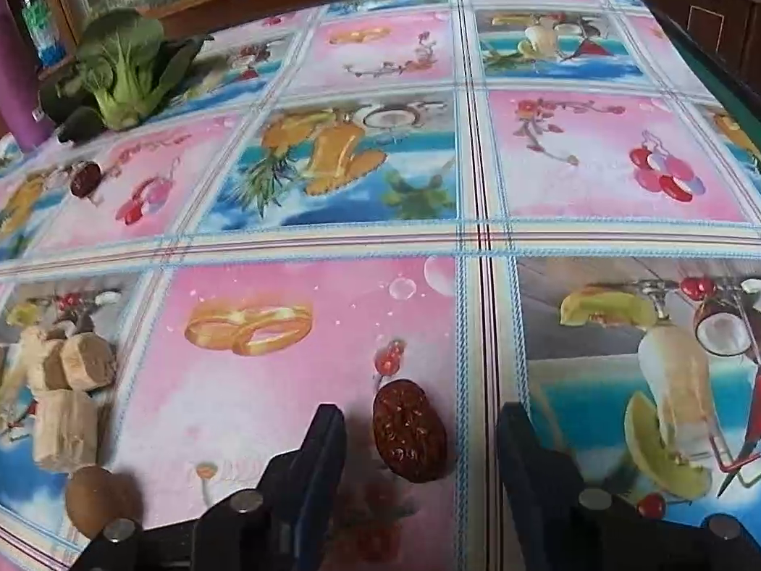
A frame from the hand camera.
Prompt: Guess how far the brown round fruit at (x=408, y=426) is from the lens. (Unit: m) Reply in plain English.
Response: The z-distance from the camera to the brown round fruit at (x=408, y=426) is 0.116 m.

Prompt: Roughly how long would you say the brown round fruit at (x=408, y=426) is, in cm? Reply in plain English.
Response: A ruler laid along the brown round fruit at (x=408, y=426) would read about 3.0 cm.

